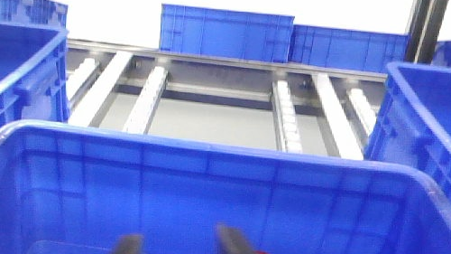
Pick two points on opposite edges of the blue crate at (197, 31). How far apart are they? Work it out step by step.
Physical size ~ 42.1 cm
Edge pixels: (160, 27), (289, 40)
Apparent size = sqrt((289 - 160)**2 + (40 - 27)**2) = 130 px
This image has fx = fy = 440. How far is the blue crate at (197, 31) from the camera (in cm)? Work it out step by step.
Depth = focal length * physical size / apparent size = 440 * 42.1 / 130 = 142.5 cm
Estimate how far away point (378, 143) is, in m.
0.71
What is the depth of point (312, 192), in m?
0.46
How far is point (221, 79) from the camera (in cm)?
112.2
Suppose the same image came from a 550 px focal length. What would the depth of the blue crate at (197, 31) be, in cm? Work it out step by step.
Depth = focal length * physical size / apparent size = 550 * 42.1 / 130 = 178.1 cm
